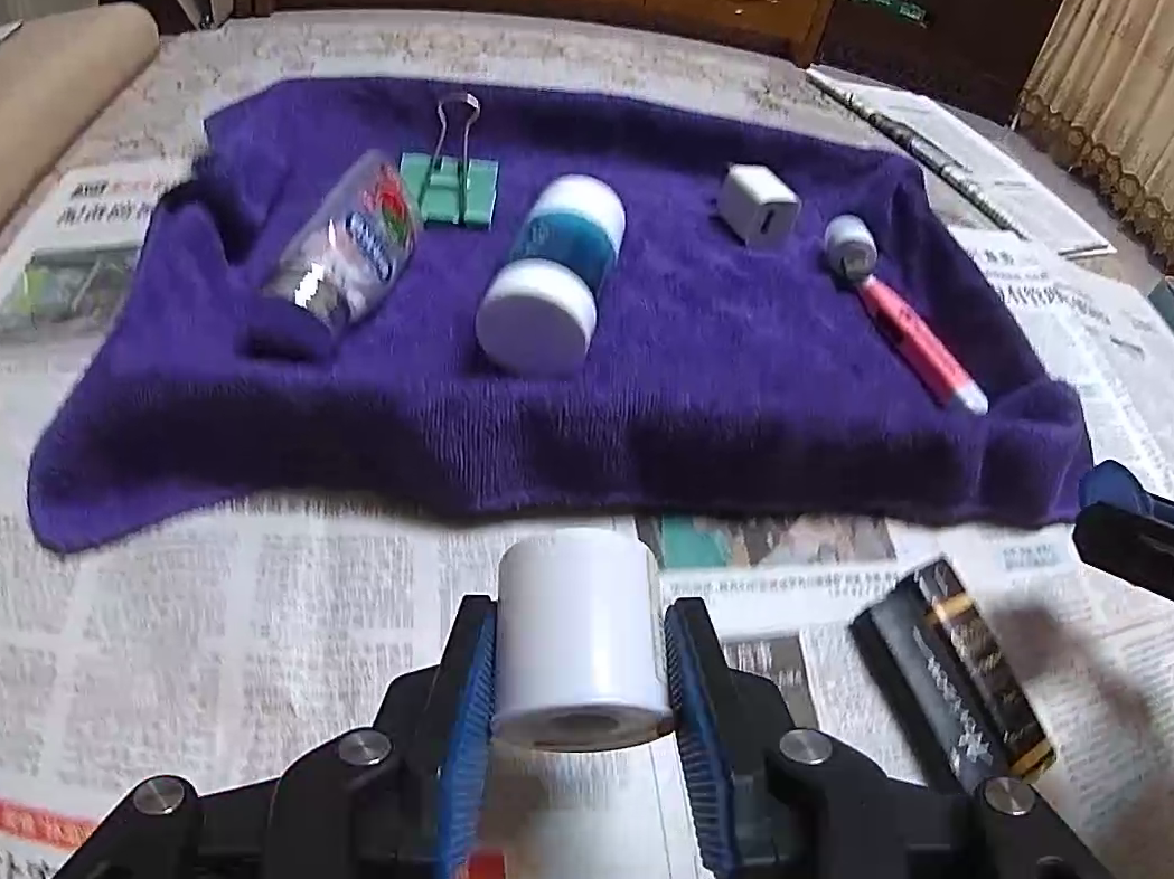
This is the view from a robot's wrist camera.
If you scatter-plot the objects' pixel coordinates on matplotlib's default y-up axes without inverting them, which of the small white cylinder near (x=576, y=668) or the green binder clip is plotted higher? The small white cylinder
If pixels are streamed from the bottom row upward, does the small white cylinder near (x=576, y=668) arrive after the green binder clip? No
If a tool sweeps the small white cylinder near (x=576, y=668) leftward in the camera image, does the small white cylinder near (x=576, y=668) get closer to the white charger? No
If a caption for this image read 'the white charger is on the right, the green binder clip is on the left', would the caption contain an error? No
